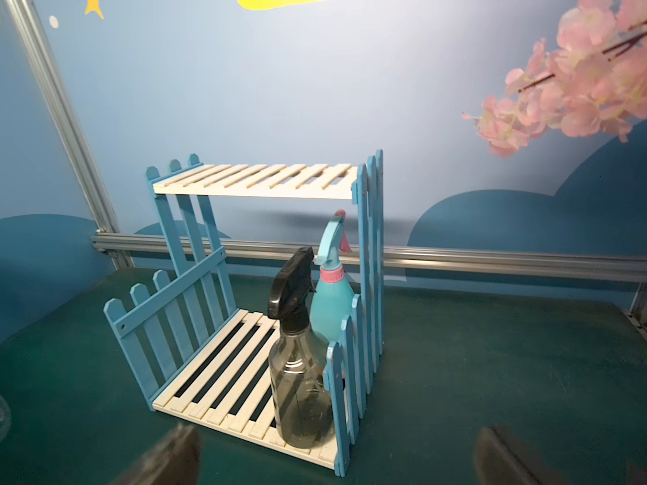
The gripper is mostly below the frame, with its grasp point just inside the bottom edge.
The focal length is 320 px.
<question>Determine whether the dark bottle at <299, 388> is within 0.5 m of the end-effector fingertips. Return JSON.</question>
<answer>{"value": true}</answer>
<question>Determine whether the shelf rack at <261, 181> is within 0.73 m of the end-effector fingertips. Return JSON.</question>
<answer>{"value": true}</answer>
